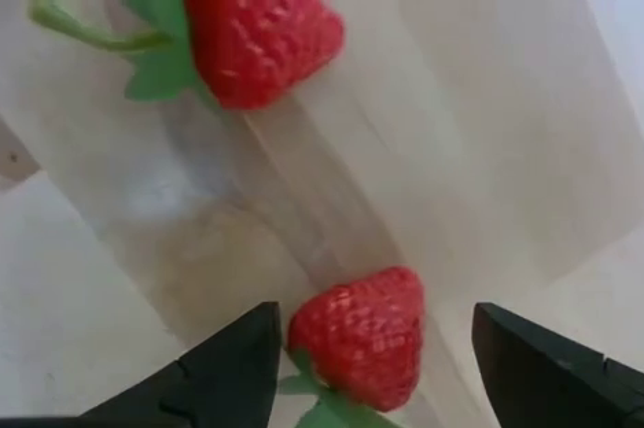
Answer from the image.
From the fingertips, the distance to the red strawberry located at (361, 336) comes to 12 millimeters.
